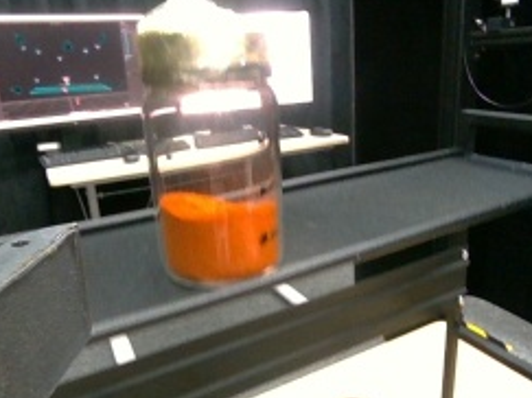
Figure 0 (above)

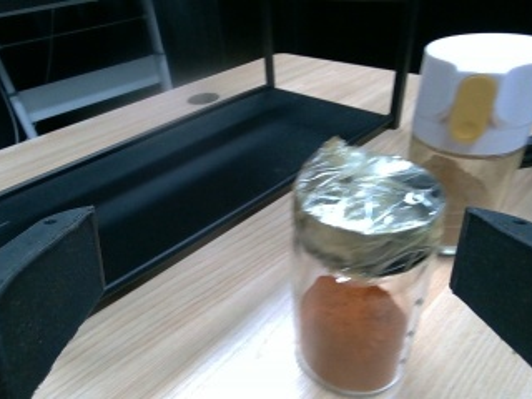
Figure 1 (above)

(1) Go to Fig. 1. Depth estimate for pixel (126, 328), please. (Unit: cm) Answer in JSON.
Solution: {"result_cm": 25.5}
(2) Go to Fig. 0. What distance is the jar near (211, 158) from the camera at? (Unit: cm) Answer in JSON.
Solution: {"result_cm": 18.5}
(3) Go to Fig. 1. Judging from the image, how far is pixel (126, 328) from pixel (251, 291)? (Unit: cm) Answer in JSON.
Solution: {"result_cm": 9.6}
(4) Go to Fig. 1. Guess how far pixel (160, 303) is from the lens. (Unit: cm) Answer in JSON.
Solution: {"result_cm": 27.3}
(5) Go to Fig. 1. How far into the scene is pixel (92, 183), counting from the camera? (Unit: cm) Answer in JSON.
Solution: {"result_cm": 40.4}
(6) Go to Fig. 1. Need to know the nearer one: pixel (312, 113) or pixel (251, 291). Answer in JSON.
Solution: {"result": "pixel (251, 291)"}
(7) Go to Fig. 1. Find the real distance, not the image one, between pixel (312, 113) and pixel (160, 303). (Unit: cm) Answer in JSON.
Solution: {"result_cm": 35.9}
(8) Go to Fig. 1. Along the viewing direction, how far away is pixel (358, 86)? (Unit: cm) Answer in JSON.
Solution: {"result_cm": 62.9}
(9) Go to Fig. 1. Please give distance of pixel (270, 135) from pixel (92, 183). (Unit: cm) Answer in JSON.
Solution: {"result_cm": 23.0}
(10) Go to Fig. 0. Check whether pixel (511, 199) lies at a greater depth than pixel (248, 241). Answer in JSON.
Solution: {"result": true}
